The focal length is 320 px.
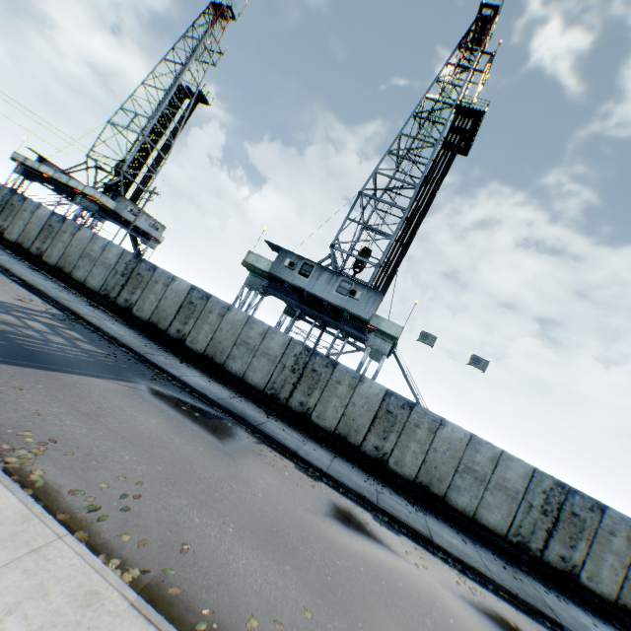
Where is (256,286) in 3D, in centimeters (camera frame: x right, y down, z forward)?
(-393, -195, 2116)

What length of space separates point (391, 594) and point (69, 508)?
20.1 ft

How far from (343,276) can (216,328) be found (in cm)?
785

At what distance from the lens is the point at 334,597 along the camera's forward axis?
546 centimetres

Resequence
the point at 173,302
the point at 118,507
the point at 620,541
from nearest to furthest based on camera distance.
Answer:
the point at 118,507
the point at 620,541
the point at 173,302

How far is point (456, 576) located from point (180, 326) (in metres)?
14.6

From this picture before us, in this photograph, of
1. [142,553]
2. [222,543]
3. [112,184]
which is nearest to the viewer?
[142,553]

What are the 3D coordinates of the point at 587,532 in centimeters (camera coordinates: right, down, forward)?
(980, 784, 1138)

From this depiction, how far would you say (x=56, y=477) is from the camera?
4.88 m

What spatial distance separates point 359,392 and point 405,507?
449 cm

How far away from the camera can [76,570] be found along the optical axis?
3523 millimetres

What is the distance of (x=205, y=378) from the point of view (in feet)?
46.5

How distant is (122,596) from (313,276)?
655 inches

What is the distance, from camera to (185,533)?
16.8 ft

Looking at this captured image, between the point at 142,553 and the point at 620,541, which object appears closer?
the point at 142,553

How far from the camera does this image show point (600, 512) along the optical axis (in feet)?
37.5

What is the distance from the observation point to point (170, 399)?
10203 millimetres

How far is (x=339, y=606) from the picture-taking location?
5.32 m

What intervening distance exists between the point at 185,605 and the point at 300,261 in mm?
16966

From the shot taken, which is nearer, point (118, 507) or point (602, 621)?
point (118, 507)

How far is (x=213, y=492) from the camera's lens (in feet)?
21.6

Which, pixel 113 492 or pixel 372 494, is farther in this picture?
pixel 372 494

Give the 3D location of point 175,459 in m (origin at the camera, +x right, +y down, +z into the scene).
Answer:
(-3.11, 3.22, 7.04)
